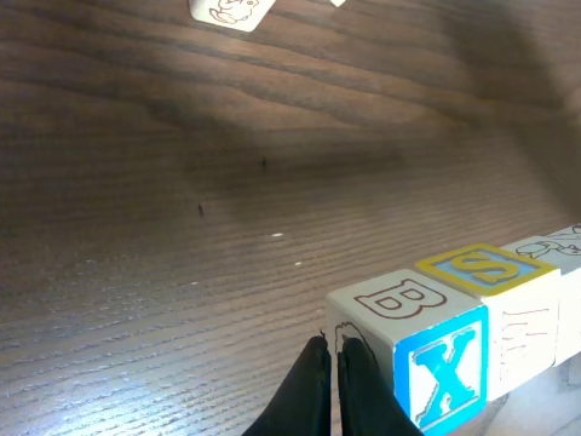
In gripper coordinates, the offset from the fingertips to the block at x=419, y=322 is two centimetres right, one centimetre up and zero centimetres back.
